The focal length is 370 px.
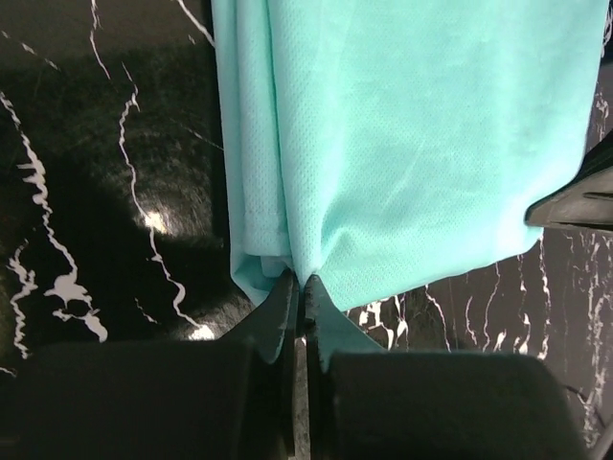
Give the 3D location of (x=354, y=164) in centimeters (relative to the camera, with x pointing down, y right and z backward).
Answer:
(-2.7, 1.9, -14.8)

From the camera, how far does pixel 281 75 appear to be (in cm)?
12.9

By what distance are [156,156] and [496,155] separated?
15.9 cm

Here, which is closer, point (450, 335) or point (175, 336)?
point (175, 336)

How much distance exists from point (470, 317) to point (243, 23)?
234 mm

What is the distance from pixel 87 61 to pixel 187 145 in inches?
1.51

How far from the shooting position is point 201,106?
136 mm

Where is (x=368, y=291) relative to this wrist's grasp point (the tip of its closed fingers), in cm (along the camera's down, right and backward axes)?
(0.7, 2.9, -1.8)

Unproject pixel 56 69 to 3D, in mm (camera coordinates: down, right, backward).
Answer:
(-49, -75, -110)

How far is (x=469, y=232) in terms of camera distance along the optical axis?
0.605ft

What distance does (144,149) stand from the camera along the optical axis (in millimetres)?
127

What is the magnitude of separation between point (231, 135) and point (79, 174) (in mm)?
51

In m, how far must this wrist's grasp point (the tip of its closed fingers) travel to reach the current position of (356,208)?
0.037

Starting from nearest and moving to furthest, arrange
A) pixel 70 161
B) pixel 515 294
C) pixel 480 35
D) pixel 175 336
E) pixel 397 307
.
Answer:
pixel 70 161 < pixel 175 336 < pixel 480 35 < pixel 397 307 < pixel 515 294

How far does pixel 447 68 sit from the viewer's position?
0.169m

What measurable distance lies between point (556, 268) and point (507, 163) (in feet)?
0.673

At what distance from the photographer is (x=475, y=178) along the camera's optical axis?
0.181 meters

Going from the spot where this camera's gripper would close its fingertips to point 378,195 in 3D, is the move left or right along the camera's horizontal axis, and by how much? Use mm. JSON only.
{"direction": "right", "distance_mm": 31}

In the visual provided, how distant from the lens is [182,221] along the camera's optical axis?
0.452ft

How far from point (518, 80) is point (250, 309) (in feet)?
0.572

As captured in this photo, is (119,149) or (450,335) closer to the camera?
(119,149)

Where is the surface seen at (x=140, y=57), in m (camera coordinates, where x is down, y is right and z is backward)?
(-0.058, -0.055, -0.122)

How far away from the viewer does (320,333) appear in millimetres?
85

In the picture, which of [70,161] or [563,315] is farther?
[563,315]

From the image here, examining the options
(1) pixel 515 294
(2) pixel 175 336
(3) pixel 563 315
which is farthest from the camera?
(3) pixel 563 315

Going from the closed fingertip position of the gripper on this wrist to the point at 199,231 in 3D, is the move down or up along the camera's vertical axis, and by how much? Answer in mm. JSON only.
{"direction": "up", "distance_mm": 20}

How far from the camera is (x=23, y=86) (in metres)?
0.106
